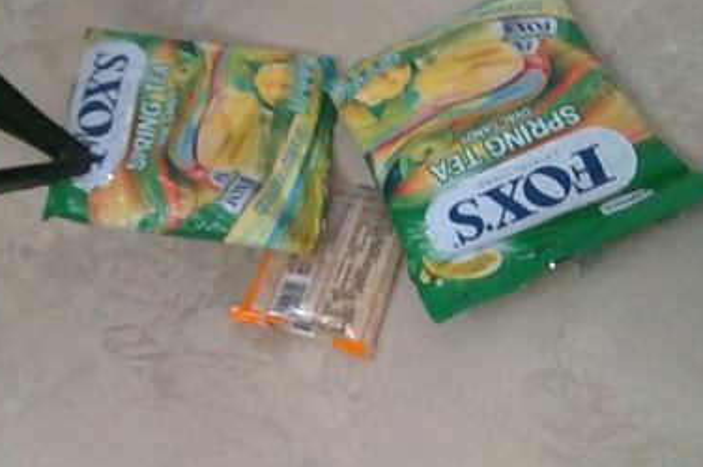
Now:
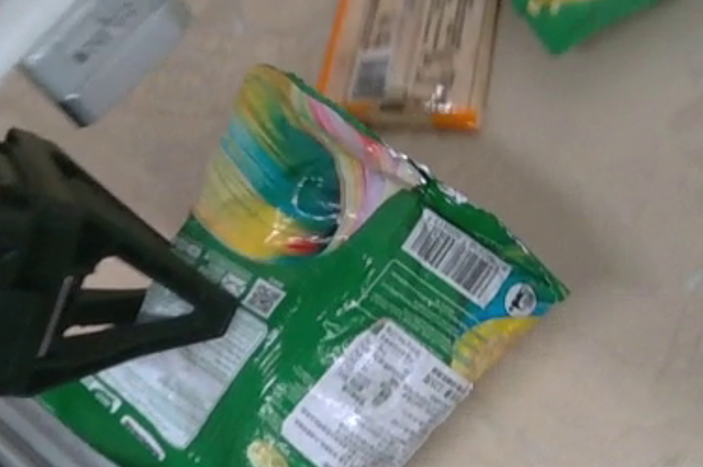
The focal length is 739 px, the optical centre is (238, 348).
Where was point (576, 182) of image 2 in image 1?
[448, 421]
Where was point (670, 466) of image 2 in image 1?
out of view
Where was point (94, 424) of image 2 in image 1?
out of view
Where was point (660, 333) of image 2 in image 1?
out of view
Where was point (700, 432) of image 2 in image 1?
out of view
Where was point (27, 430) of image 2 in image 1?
out of view
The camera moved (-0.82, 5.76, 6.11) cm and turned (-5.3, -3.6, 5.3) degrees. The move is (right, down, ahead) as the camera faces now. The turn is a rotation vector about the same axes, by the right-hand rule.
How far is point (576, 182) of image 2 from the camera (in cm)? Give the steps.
In image 1: (448, 421)
Lens distortion: small
With the camera's turn undone = (448, 421) rotated by (5.3, 3.6, -5.3) degrees = (501, 331)
Shift in y = 331 - 182 = 149 px
Pixels from centre = 331 - 348 = -17 px
Depth = (focal length * move down - pixels from centre * move ahead) / shift = (739 * 5.76 - (-17) * 6.11) / 149 = (4256.64 - (-103.87)) / 149 = 4360.51 / 149 = 29.3 cm
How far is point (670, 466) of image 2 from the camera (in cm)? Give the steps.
In image 1: out of view, so can't triangulate
Estimated depth ≈ 25.5 cm
